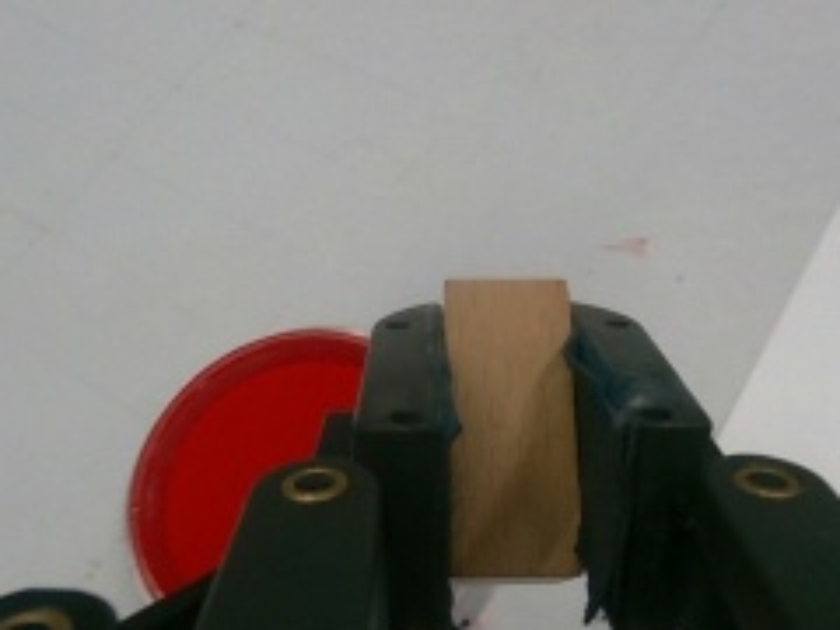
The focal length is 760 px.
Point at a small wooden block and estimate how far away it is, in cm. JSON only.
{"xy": [516, 481], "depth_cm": 10.0}
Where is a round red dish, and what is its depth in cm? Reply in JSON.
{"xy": [236, 428], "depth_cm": 17.1}
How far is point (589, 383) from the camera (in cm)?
9.5
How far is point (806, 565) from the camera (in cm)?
6.6
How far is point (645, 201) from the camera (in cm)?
19.9
